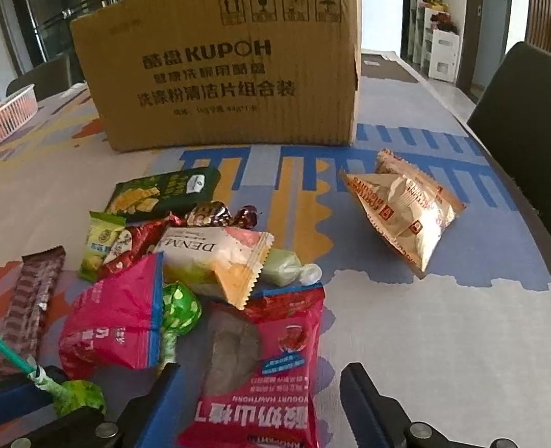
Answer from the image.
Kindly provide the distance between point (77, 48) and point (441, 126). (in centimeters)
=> My estimate is 35.9 cm.
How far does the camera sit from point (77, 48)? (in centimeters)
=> 20.4 cm, roughly.
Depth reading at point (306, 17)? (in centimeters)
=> The camera is 18.1 cm from point (306, 17).
